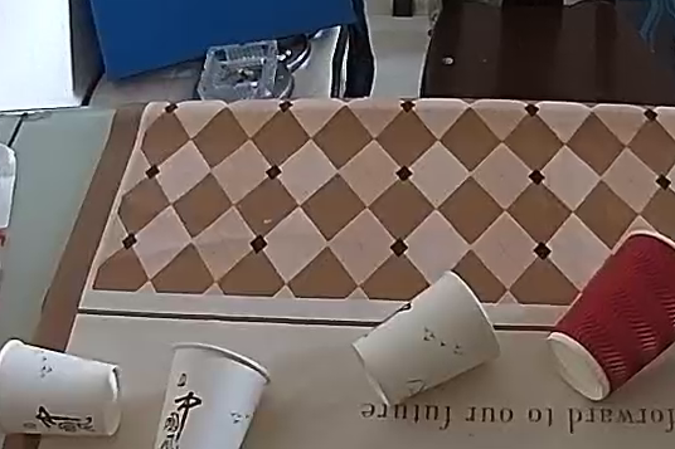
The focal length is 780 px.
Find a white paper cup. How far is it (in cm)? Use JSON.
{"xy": [212, 384], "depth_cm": 53.5}
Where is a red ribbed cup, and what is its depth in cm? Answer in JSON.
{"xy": [645, 293], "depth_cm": 54.6}
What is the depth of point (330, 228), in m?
0.695
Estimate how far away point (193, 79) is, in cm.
127.4
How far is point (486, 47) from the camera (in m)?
1.383
